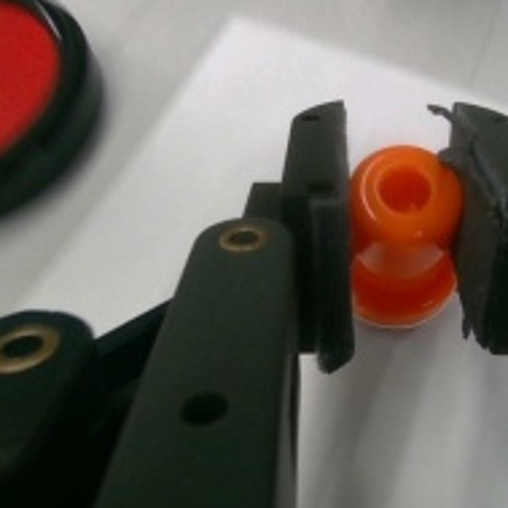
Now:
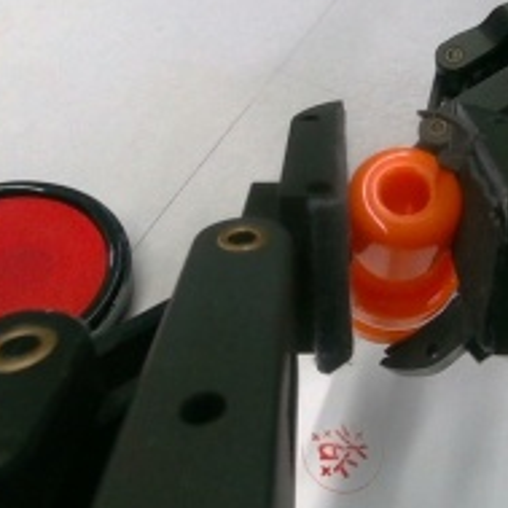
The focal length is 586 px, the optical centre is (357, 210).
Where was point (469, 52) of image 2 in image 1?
moved
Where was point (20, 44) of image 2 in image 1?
out of view
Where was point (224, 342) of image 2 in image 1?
on the gripper
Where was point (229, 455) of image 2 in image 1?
on the gripper
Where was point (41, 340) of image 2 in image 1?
on the gripper
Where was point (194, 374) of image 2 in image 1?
on the gripper
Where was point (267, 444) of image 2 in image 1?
on the gripper
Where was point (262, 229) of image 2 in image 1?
on the gripper
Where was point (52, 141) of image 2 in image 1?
out of view
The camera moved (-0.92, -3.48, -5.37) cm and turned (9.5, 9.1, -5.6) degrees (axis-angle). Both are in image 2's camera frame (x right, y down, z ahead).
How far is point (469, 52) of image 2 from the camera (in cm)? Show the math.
Match in image 1: it moved, so can't triangulate
Depth ≈ 15.7 cm
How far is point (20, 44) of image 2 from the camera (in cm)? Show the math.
Match in image 1: out of view, so can't triangulate
Depth ≈ 24.8 cm
